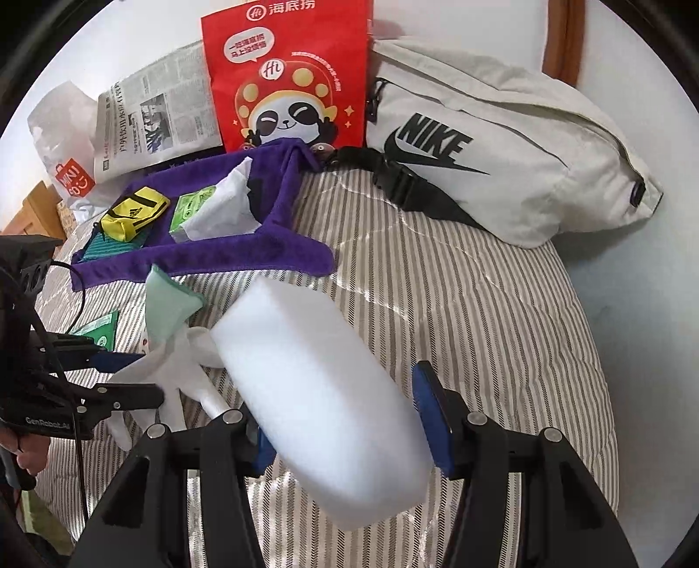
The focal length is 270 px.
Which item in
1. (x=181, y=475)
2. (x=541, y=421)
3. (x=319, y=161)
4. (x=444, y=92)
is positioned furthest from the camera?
(x=319, y=161)

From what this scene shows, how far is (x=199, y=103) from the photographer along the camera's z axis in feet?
0.91

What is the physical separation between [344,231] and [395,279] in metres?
0.08

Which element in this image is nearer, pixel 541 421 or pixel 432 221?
pixel 541 421

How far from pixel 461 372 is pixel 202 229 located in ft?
0.85

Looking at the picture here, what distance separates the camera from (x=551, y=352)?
0.19m

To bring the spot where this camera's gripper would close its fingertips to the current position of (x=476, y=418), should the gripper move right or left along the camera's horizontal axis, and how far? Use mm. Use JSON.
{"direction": "right", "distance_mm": 38}

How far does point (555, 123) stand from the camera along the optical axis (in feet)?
0.51

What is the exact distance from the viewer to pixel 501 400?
0.552ft

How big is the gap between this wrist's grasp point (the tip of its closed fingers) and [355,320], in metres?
0.08

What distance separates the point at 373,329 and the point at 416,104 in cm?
26.1

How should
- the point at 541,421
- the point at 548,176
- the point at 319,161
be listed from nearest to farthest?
the point at 541,421 < the point at 548,176 < the point at 319,161

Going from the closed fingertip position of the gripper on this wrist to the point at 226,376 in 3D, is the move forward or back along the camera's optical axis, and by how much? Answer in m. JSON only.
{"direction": "forward", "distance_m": 0.052}

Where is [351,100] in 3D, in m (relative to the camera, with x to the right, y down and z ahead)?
(-0.005, -0.263, 0.289)

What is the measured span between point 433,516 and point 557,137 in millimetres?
317

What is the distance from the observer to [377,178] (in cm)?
31.3

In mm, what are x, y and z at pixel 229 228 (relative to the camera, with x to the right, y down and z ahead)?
(-131, -71, 250)

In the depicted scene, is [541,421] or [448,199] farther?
[448,199]

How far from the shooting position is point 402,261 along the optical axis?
0.25 m

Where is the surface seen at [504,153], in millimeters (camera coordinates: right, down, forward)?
(141, -136, 200)

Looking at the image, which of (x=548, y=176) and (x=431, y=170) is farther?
(x=431, y=170)

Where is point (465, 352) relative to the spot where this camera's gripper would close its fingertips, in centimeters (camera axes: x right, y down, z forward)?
(8.4, 0.6, 6.3)

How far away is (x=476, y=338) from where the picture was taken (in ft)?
0.65

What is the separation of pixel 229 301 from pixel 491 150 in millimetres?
285

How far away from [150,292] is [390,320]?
0.699ft

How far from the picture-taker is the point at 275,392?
6.9 cm

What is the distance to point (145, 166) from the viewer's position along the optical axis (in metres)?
0.33
